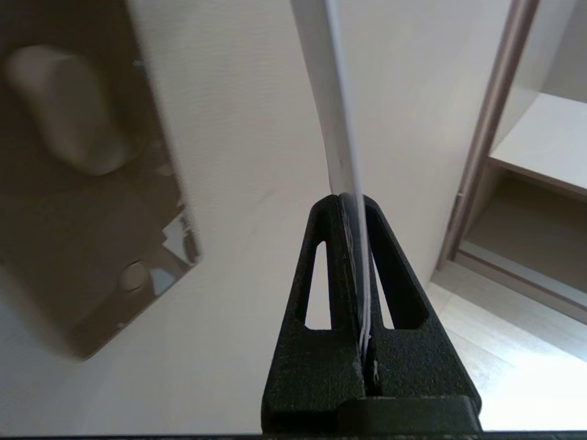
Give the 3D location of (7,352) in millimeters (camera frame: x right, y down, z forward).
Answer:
(-146, 68, 206)

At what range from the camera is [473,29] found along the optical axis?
0.61 metres

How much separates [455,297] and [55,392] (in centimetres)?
106.0

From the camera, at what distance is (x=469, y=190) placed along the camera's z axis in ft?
3.31

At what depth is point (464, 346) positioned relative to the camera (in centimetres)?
100.3

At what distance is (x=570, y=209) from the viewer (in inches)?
49.10

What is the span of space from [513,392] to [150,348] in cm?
94.8

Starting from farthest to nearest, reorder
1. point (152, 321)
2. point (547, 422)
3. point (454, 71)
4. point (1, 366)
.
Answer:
point (547, 422) → point (454, 71) → point (152, 321) → point (1, 366)

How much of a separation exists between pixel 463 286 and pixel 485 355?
20.9 cm

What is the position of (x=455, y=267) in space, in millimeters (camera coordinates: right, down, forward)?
(487, 144, 1173)

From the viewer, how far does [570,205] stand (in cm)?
125.7

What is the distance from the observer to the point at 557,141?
1005mm

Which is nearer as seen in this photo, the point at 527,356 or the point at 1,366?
the point at 1,366

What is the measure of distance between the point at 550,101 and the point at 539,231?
15.24 inches

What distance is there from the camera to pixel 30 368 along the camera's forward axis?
0.22 m

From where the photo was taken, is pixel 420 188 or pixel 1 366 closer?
pixel 1 366

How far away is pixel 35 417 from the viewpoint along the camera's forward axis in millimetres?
236

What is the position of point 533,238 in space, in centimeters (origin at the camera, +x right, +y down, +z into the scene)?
(72.9, 5.7, 117.5)

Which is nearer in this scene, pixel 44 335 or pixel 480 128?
pixel 44 335

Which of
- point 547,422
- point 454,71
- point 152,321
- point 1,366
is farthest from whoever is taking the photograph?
point 547,422

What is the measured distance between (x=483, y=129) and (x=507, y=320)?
521 millimetres

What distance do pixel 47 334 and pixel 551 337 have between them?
1154 millimetres

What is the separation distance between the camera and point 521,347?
39.09 inches
